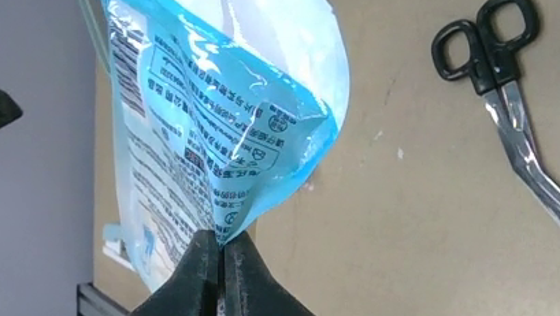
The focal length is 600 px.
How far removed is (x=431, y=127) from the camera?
1.221 feet

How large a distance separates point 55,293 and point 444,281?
0.582m

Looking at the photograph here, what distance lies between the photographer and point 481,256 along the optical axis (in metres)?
0.350

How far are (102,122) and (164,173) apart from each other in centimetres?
62.8

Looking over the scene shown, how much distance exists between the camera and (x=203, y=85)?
0.123 meters

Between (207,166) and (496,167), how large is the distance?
0.831 ft

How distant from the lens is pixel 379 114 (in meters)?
0.403

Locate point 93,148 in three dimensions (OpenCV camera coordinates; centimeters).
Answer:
(-25.2, -1.3, 78.5)

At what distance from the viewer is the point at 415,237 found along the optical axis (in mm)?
383

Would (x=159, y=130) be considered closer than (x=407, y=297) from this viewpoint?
Yes

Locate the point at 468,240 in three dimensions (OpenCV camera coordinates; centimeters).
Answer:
(10.9, 4.8, 35.6)

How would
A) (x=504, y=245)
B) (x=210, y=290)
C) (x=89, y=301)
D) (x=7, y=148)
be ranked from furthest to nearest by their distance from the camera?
(x=89, y=301) > (x=7, y=148) > (x=504, y=245) > (x=210, y=290)

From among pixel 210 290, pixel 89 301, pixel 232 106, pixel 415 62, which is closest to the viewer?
pixel 210 290

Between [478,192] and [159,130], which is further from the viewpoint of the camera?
[478,192]

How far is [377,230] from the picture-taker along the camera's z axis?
40.6cm

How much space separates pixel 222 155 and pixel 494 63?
25.3cm

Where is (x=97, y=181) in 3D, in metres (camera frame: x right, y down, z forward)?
(-0.238, 0.030, 0.756)

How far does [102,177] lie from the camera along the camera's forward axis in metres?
0.745

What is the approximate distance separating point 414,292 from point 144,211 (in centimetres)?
26.4

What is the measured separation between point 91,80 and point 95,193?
0.150 meters

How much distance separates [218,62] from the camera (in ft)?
0.398

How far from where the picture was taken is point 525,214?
0.330 m
